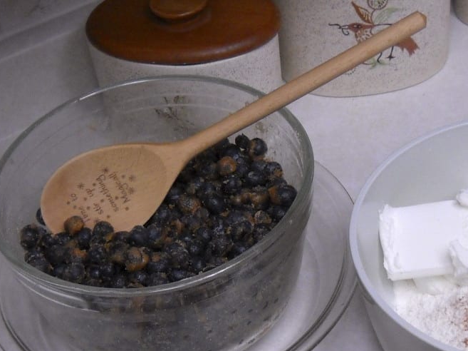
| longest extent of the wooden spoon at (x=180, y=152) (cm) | 30.5 |
